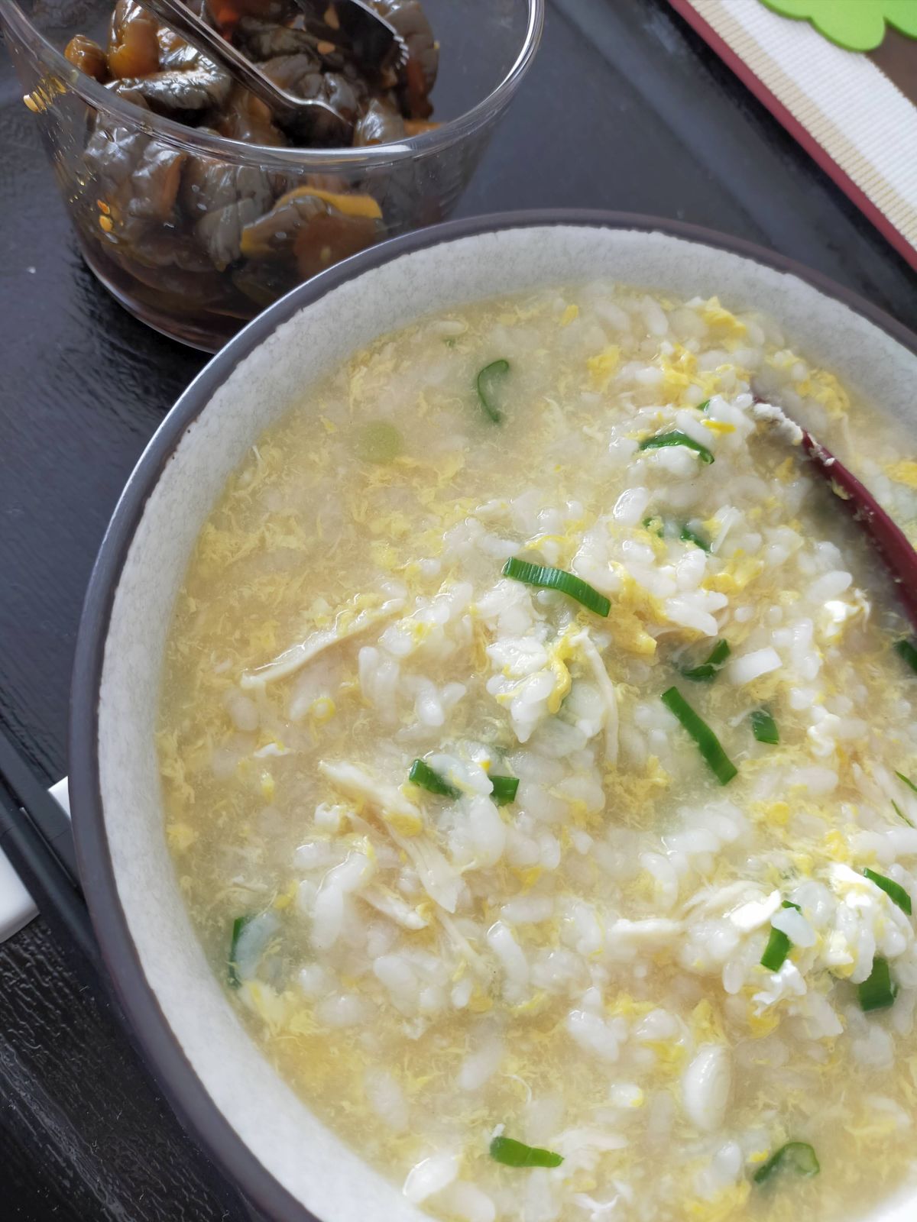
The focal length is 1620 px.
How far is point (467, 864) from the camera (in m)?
0.24
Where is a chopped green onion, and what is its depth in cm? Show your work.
Location: (556, 583)
Edges: (507, 562), (610, 605)
Apparent span = √((610 - 507)² + (605 - 562)²) = 112 px
Actual span ≈ 1.8 cm
Distance = focal length × actual span / apparent span = 1620 × 1.8 / 112 = 26.0 cm
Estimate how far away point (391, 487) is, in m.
0.27
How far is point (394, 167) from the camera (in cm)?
27.5
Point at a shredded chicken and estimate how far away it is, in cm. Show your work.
Location: (318, 644)
Edges: (240, 686), (403, 599)
Apparent span = √((403 - 240)² + (686 - 599)²) = 185 px
Actual span ≈ 2.9 cm
Distance = focal length × actual span / apparent span = 1620 × 2.9 / 185 = 25.4 cm
